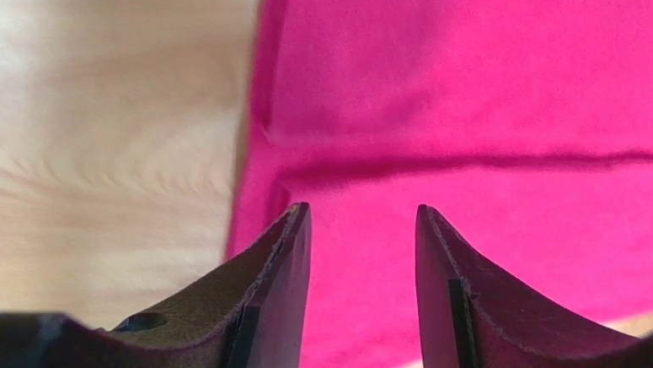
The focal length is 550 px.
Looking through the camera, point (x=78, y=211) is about 6.8 in away.
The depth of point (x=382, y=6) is 6.6 in.
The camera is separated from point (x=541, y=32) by 7.7 in.
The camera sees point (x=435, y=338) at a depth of 4.0 in.
